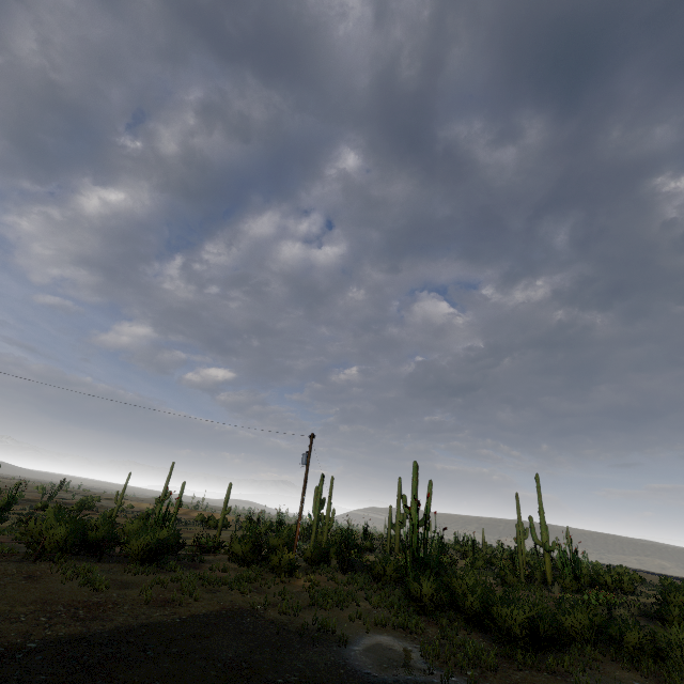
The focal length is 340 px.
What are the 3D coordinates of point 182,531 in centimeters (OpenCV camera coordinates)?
(-2162, 2567, 4628)

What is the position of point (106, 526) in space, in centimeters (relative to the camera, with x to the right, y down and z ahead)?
(-1209, 946, 1755)

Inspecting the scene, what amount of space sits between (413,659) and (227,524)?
2319 inches

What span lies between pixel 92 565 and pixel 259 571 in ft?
25.1

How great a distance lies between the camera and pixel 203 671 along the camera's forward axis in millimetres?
7250

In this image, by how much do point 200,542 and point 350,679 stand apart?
19.0 meters

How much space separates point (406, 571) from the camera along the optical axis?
1975cm

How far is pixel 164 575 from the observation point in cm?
1551

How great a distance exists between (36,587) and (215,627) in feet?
21.0

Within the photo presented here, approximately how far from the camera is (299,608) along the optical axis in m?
12.8

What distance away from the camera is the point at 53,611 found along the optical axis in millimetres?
9586

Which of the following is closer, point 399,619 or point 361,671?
point 361,671

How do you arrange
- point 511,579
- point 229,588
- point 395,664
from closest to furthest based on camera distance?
point 395,664
point 229,588
point 511,579

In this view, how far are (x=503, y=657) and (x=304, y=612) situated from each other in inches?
280

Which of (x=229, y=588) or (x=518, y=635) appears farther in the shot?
(x=229, y=588)

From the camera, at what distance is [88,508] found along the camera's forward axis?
78312mm

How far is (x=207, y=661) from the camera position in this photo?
773 cm

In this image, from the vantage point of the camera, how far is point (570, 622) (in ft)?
46.2

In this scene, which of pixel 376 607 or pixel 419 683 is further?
pixel 376 607

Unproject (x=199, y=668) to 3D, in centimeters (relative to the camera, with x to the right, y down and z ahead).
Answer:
(-307, 703, 737)

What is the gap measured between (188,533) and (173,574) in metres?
34.8

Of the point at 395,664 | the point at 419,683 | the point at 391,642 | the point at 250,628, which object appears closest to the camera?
the point at 419,683

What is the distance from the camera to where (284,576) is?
1895 centimetres
